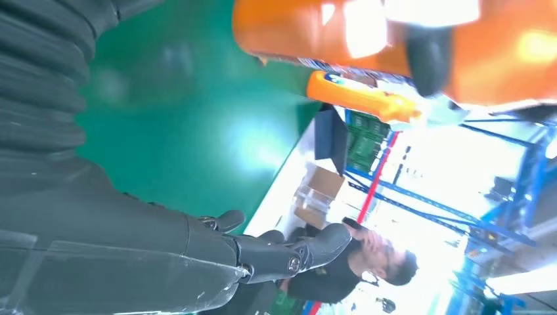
1. The spot at 409,113 and the spot at 382,155: which of them is farther from the lens?
My answer is the spot at 382,155.
2. Let me check the distance from the spot at 382,155 to the spot at 409,113. A rough figure will do.
About 2.2 m.
